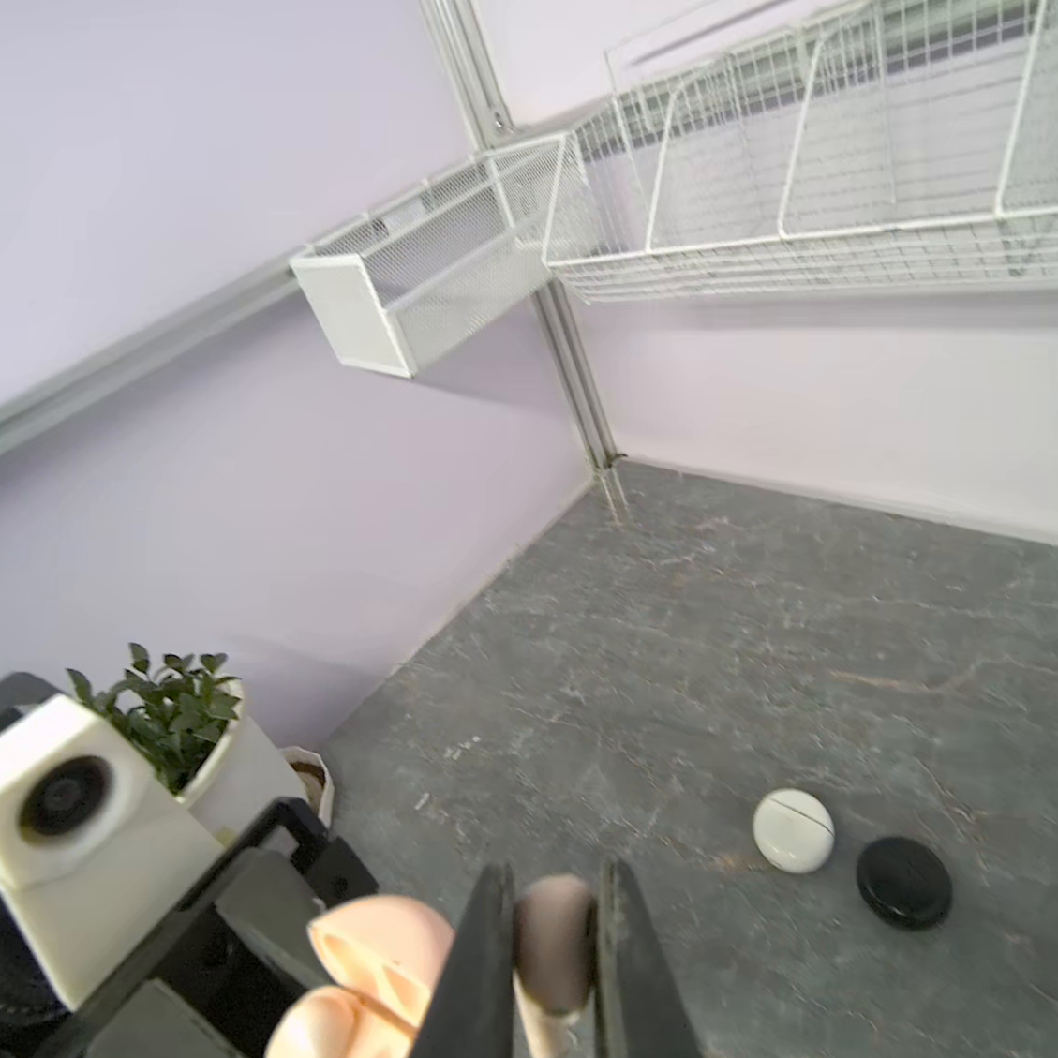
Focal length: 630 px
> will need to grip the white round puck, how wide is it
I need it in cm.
5.0 cm
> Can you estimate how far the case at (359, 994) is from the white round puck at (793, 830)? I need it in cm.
34.5 cm
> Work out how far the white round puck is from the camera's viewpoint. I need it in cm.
41.1 cm
